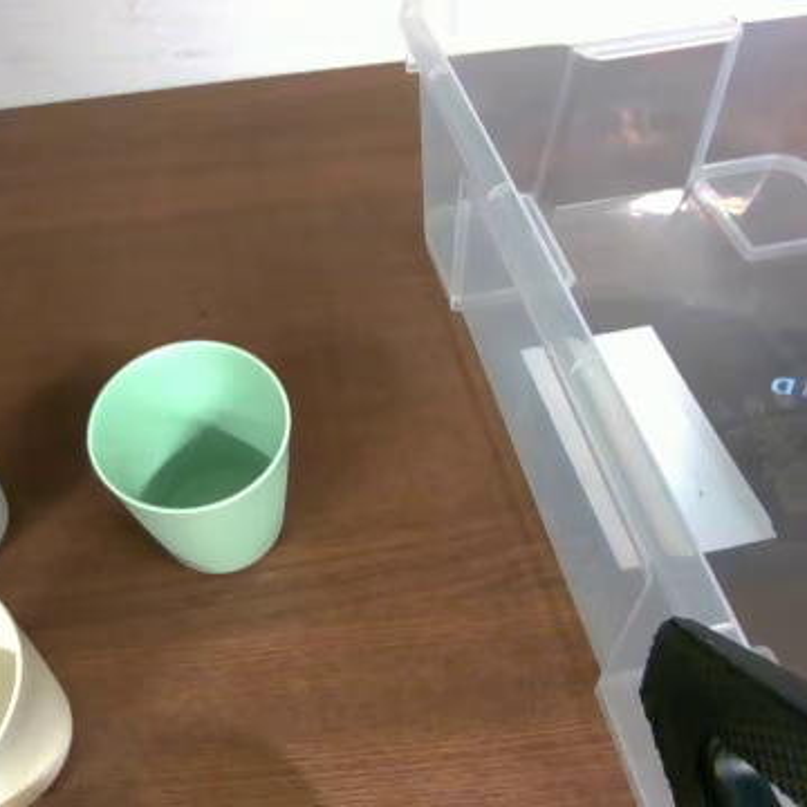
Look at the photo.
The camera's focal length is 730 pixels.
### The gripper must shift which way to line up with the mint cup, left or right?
Left

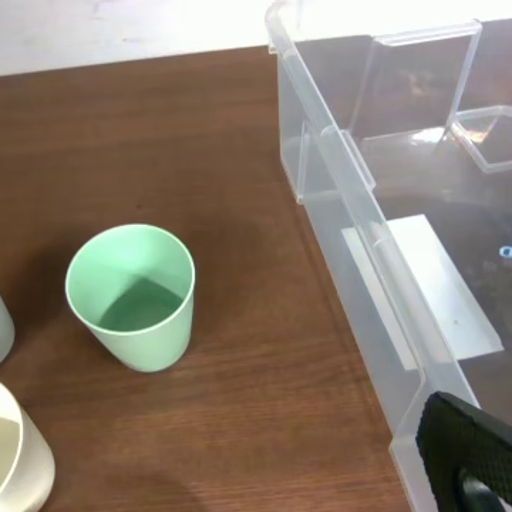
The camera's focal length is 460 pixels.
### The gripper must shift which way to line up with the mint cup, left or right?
Left

